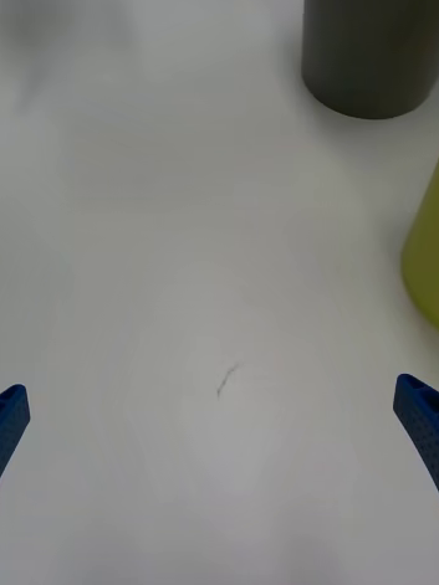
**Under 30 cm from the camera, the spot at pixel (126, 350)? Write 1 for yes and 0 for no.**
0

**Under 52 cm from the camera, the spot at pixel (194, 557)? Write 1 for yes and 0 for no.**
1

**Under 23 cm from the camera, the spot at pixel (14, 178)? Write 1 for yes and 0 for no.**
0

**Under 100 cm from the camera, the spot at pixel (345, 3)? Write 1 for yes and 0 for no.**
1

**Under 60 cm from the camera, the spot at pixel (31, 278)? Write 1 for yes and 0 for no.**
1

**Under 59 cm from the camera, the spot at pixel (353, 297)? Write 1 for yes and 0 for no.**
1

